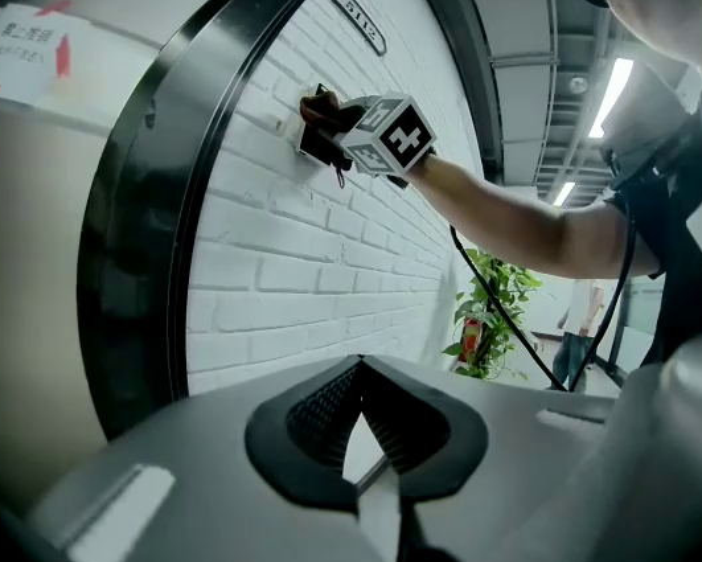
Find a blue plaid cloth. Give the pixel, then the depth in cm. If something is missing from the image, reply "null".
null
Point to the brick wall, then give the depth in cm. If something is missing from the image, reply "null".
(296, 273), 36.2 centimeters
